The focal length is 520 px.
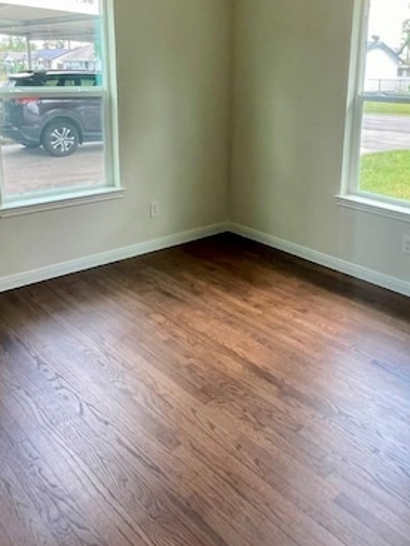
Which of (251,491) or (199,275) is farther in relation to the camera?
(199,275)

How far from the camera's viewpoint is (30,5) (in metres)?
3.29

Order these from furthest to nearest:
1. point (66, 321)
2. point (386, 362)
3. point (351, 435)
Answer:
point (66, 321)
point (386, 362)
point (351, 435)

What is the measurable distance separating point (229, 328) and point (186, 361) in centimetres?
43

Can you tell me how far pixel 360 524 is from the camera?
194 centimetres

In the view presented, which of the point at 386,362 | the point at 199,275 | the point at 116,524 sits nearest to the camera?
the point at 116,524

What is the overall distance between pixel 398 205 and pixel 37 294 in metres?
2.57

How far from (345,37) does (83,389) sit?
2814 millimetres

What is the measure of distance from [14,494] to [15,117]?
2.38 m

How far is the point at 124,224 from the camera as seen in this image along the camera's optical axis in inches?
167

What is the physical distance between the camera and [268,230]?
4530 mm

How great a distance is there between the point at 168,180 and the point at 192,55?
1.05m

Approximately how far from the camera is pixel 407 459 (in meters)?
2.21

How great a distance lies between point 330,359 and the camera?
2.89 m

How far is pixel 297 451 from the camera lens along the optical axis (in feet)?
7.46

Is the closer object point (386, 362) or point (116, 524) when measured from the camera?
point (116, 524)

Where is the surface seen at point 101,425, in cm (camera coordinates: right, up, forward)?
(-44, -64, 246)

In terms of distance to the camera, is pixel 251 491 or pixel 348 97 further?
pixel 348 97

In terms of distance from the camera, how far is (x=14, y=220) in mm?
3659

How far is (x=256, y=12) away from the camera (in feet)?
13.1

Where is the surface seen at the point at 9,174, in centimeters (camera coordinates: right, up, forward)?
(-131, 70, 358)

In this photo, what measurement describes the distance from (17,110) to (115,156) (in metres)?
0.79

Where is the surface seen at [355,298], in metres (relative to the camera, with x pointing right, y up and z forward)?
(1.03, -0.15, 3.55)
